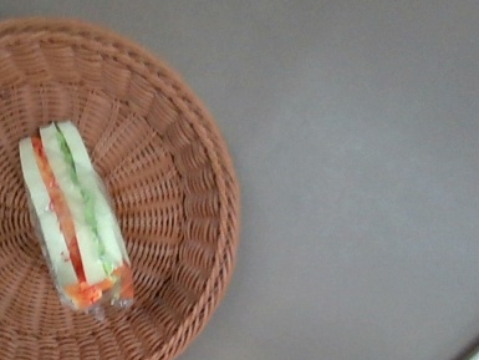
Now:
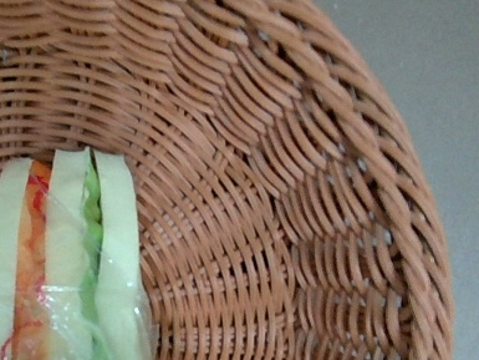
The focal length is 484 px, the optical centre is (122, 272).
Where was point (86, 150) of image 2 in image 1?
[52, 124]
